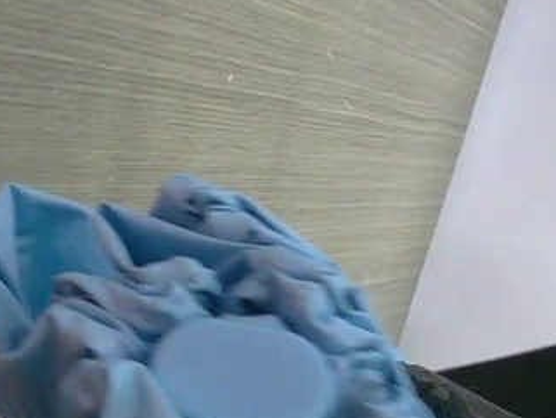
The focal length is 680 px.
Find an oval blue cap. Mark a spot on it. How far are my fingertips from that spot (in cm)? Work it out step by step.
Where the fingertips would meet: pixel (189, 378), depth ≈ 14.9 cm
Oval blue cap: pixel (250, 382), depth ≈ 9.7 cm
Forward = object depth − fingertip depth = 9.7 − 14.9 = -5.2 cm
Right of the fingertips ≈ 1.0 cm
Down from the fingertips ≈ -0.6 cm
Total distance = √(forward² + right² + down²) = √((-5.2)² + 1.0² + (-0.6)²) = 5.3 cm
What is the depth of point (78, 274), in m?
0.11
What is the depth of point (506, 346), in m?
0.67
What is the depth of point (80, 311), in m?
0.10
